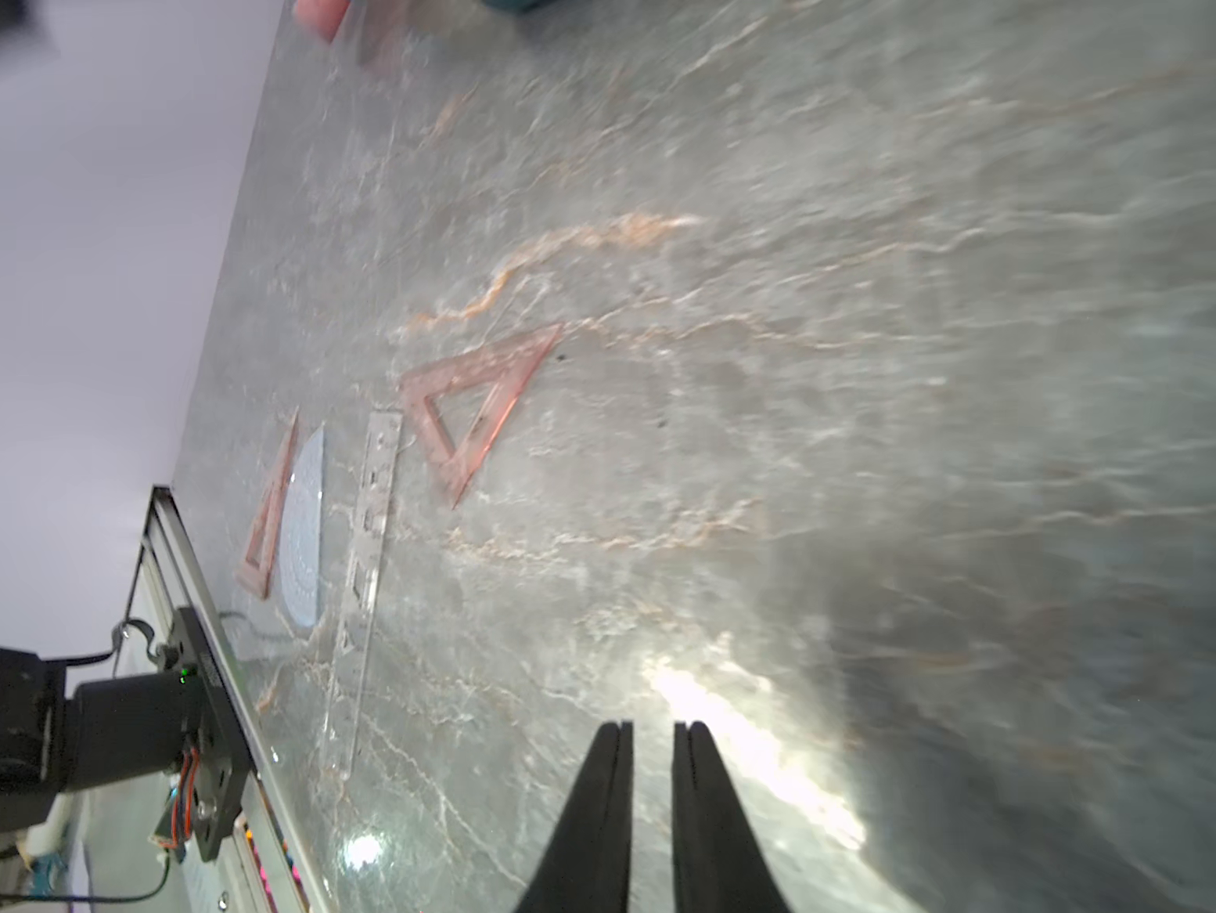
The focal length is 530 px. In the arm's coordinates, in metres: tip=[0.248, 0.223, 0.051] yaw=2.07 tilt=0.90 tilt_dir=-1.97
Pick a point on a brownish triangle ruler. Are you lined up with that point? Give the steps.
Brownish triangle ruler: at (504, 363)
Spot straight below the gripper: (755, 710)
Error right in the image ~ -0.101 m
Error up in the image ~ 0.104 m
Image right, in the arm's axes = (cos(yaw), sin(yaw)) = (cos(2.07), sin(2.07)) = (-0.479, 0.878)
Image up, in the arm's axes = (-sin(yaw), cos(yaw)) = (-0.878, -0.479)
Move = error right * image right + error up * image up = -0.101 * (-0.479, 0.878) + 0.104 * (-0.878, -0.479) = (-0.043, -0.138) m
Target = tip + move = (0.248, 0.223) + (-0.043, -0.138) = (0.205, 0.085) m
Distance to move = sqrt((-0.043)**2 + (-0.138)**2) = 0.145 m
Lined up (within 0.02 m)? 0.145 >= 0.02, so no
